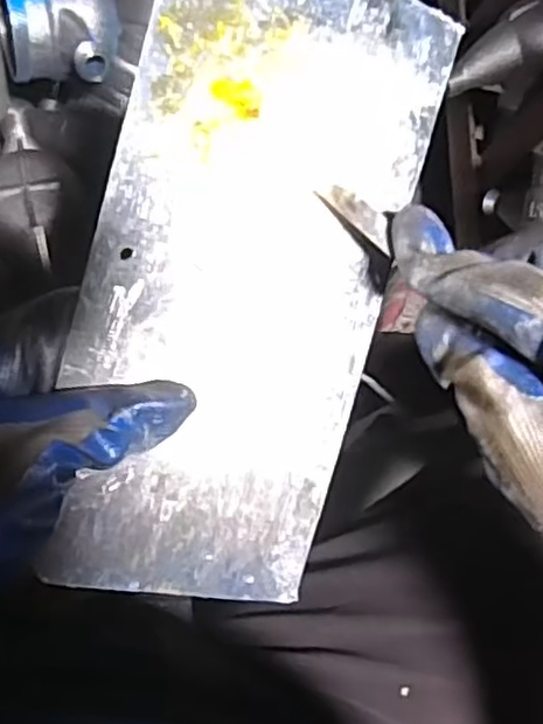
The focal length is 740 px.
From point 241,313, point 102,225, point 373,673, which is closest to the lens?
point 102,225

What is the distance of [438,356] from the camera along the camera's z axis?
10.80 inches

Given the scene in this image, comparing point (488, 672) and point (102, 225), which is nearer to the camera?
point (102, 225)

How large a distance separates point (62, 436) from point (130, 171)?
0.295ft

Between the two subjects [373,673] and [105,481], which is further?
[373,673]

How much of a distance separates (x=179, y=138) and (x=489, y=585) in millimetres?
282

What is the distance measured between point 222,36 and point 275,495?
0.554 feet

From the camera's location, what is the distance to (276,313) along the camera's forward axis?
28.3cm

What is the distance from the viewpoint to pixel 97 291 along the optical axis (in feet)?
0.808

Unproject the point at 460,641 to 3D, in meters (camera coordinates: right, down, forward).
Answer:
(0.095, 0.142, 0.380)

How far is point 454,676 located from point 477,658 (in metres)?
0.015

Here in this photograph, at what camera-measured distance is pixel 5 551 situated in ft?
0.731

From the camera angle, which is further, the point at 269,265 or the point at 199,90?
the point at 269,265

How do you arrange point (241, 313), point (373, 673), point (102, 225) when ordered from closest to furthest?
point (102, 225) < point (241, 313) < point (373, 673)

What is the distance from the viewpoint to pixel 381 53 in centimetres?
28.0

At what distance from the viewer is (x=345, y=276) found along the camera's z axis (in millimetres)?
293

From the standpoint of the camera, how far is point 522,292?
236mm

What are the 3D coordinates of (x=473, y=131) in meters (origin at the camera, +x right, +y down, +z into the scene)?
(0.191, -0.219, 0.724)

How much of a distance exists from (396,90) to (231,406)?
0.134 metres

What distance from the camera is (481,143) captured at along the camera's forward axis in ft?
2.371

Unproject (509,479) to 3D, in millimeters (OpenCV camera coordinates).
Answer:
(76, 38, 244)

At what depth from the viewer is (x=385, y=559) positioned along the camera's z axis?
413 millimetres

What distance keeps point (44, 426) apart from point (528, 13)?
56.6 centimetres
